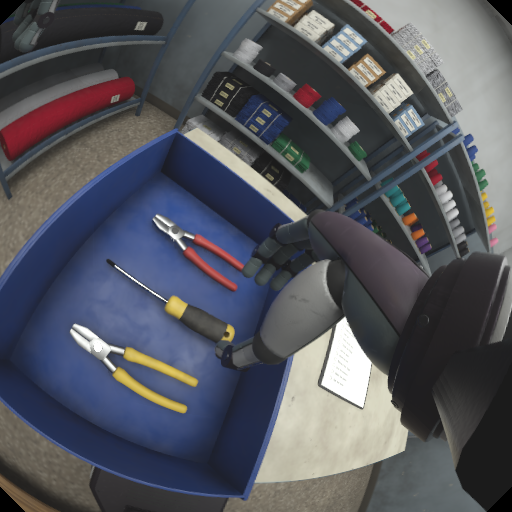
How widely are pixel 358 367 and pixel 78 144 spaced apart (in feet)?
6.440

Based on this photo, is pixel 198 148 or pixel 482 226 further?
pixel 482 226

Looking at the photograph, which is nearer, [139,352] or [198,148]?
[139,352]

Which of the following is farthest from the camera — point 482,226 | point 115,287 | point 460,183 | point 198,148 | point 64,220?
point 460,183

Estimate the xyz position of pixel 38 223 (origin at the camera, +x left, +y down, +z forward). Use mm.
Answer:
(1185, -177, 673)

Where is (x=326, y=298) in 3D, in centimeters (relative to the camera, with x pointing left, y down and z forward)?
(-2.8, 1.7, 7.8)

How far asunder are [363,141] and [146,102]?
6.885 ft

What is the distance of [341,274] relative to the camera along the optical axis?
3.07 inches

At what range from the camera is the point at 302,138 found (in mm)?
1516

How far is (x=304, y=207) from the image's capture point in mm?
1804

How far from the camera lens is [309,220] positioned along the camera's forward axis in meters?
0.129

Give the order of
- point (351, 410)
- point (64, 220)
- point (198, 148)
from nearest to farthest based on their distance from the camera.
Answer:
1. point (64, 220)
2. point (198, 148)
3. point (351, 410)

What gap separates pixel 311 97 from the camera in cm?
97.3

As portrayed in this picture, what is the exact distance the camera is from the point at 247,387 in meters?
0.244

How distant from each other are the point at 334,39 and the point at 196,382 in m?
1.501

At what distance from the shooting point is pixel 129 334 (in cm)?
21.4

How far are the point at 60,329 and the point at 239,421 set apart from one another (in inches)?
9.89

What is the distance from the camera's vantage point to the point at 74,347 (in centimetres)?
16.3

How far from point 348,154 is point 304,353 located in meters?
1.222

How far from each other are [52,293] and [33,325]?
0.051m

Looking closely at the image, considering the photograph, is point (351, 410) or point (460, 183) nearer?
point (351, 410)

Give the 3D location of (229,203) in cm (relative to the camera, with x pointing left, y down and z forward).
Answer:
(4.7, -9.2, 35.5)

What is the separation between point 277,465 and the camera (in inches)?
8.96
